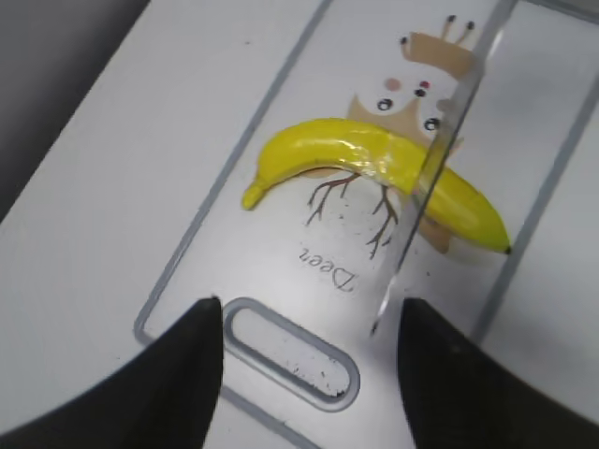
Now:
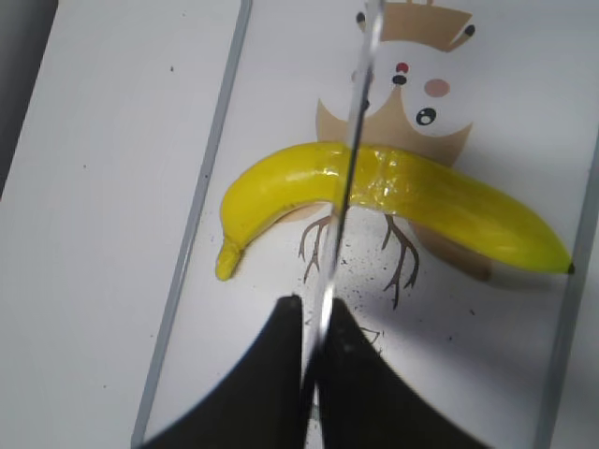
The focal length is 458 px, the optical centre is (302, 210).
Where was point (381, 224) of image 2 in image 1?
[377, 195]
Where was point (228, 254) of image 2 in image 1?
[255, 189]
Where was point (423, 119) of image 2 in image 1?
[429, 125]
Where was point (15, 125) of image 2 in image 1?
[103, 54]
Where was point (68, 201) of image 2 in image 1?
[135, 121]
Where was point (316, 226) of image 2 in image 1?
[327, 186]
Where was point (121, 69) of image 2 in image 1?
[206, 31]
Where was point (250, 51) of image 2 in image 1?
[311, 44]
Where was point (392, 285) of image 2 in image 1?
[373, 242]
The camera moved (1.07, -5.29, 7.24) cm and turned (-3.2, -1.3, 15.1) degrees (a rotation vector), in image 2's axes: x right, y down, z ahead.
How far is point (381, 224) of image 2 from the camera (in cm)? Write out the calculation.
In image 1: (377, 195)
Lens distortion: small
Corrected for the turn = (377, 195) rotated by (3.2, 1.3, -15.1) degrees = (378, 149)
Shift in y = 149 - 224 = -75 px
Pixels from centre = 149 - 210 = -61 px
Depth = (focal length * move down - pixels from centre * move ahead) / shift = (458 * (-5.29) - (-61) * 7.24) / (-75) = (-2422.82 - (-441.64)) / (-75) = -1981.18 / (-75) = 26.4 cm
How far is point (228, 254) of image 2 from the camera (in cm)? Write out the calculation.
In image 1: (255, 189)
Lens distortion: small
Corrected for the turn = (255, 189) rotated by (3.2, 1.3, -15.1) degrees = (258, 175)
Shift in y = 175 - 254 = -79 px
Pixels from centre = 175 - 210 = -35 px
Depth = (focal length * move down - pixels from centre * move ahead) / shift = (458 * (-5.29) - (-35) * 7.24) / (-79) = (-2422.82 - (-253.4)) / (-79) = -2169.42 / (-79) = 27.5 cm
